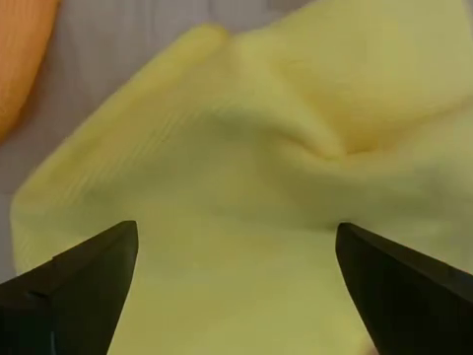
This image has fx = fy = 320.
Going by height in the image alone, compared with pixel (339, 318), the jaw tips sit higher.
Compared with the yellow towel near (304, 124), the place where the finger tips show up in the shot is lower.
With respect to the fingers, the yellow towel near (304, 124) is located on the right.
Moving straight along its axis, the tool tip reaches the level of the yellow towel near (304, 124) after 9 millimetres.
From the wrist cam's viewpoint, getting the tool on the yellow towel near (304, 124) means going up.
